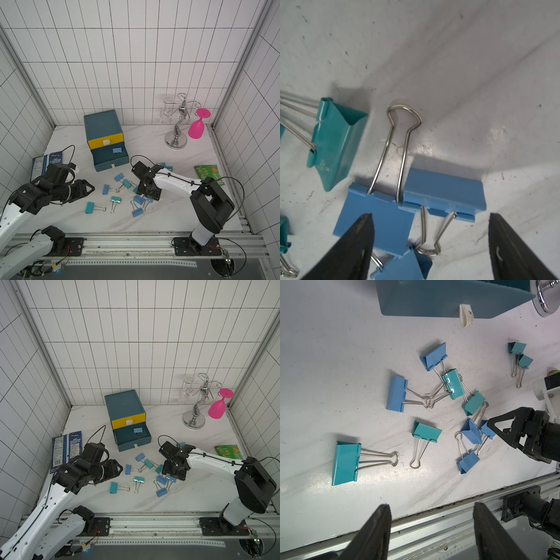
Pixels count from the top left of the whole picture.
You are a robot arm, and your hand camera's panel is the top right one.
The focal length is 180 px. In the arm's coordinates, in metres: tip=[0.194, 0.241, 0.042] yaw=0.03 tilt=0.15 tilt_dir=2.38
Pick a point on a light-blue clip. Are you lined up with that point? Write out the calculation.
Light-blue clip: pixel (444, 191)
Going straight down, the gripper lands at: (434, 204)
Offset right in the picture ≈ 0.006 m
Offset up in the picture ≈ 0.007 m
Picture right, in the arm's axes = (cos(yaw), sin(yaw)) = (cos(0.03), sin(0.03)) = (1.000, 0.030)
Picture up, in the arm's axes = (-sin(yaw), cos(yaw)) = (-0.030, 1.000)
Move = offset right * picture right + offset up * picture up = 0.006 * (1.000, 0.030) + 0.007 * (-0.030, 1.000) = (0.006, 0.007) m
Goal = tip + move = (0.194, 0.241) + (0.006, 0.007) = (0.200, 0.248) m
Length of the move = sqrt(0.006^2 + 0.007^2) = 0.009 m
Lined up (within 0.02 m)? 0.009 < 0.02, so yes
